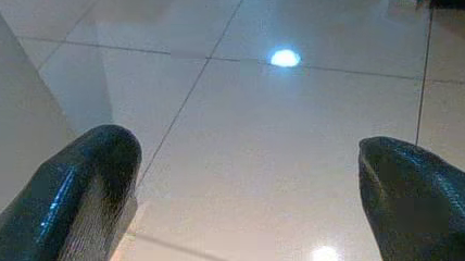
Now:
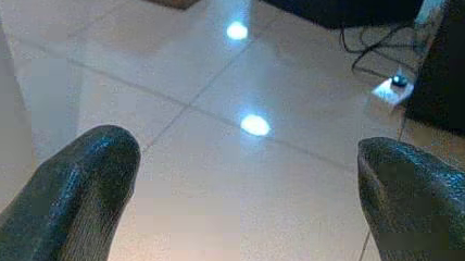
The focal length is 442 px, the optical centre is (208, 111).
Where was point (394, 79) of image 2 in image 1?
out of view
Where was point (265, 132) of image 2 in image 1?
[294, 61]
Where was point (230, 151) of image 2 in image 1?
[263, 89]
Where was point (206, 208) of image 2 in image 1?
[254, 149]
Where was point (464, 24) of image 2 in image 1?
out of view
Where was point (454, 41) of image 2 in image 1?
out of view
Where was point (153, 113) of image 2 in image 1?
[179, 73]
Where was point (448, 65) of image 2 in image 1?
out of view
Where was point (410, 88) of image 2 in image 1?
out of view
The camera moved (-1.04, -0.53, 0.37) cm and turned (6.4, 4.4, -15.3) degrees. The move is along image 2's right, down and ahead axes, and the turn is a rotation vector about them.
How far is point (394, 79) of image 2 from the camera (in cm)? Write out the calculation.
In image 1: out of view, so can't triangulate
Depth: about 121.3 cm
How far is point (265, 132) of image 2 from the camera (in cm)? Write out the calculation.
In image 1: (294, 61)
Lens distortion: small
With the camera's turn undone = (294, 61) rotated by (-6.4, -4.4, 15.3) degrees = (263, 130)
Disparity in x = 263 - 265 = -2 px, too small to triangulate
Depth: about 111.1 cm
